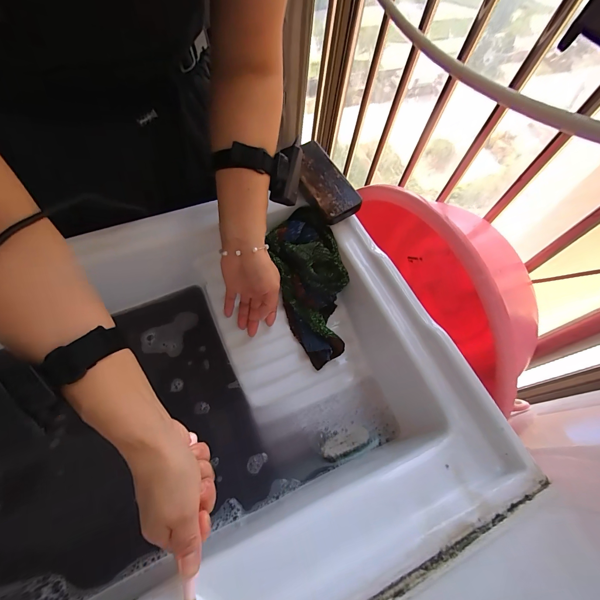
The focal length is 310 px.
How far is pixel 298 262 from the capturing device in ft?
1.508

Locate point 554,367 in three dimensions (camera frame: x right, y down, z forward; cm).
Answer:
(68.8, 18.3, 84.1)

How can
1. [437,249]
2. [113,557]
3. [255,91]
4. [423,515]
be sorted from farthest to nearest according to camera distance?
[437,249]
[113,557]
[255,91]
[423,515]

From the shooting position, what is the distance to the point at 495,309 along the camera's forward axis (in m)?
0.418

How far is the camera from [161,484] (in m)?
0.238

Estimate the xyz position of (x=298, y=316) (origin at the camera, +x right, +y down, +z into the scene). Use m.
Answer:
(-0.003, 0.025, 0.479)

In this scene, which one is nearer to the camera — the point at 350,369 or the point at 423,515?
the point at 423,515

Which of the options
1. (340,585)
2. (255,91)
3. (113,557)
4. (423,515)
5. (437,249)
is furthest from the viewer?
(437,249)

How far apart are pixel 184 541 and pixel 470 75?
1.928 ft

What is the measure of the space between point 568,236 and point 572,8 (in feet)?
0.990

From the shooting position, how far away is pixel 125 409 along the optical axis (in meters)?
0.243

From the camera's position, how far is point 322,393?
47.5cm

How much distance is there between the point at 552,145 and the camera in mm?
473

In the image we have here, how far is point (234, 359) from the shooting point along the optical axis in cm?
47.8

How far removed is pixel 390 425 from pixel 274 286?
0.272 meters

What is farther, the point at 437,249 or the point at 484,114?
the point at 437,249

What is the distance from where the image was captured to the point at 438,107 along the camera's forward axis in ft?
2.018

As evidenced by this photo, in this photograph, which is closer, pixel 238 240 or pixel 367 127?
pixel 238 240

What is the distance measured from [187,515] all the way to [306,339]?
0.274 m

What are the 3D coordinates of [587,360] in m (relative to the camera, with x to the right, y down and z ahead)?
(0.725, 0.152, 0.785)

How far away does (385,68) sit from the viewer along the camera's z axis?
2.345 ft

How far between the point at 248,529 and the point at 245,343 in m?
0.240

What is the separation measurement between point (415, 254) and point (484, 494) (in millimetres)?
578
